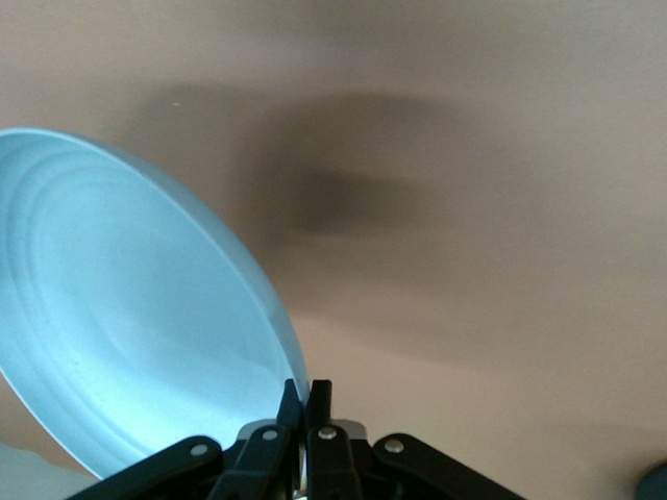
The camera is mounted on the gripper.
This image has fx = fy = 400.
What is the distance between the camera and the blue plate at (125, 313) in centimeters? -> 19.1 cm
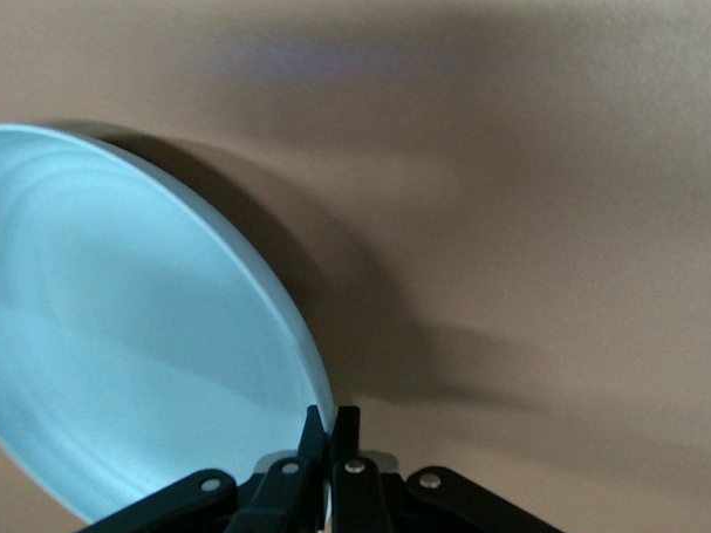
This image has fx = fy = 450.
What is the distance between the camera and the blue plate at (128, 332) in centimeters? -> 18.9 cm
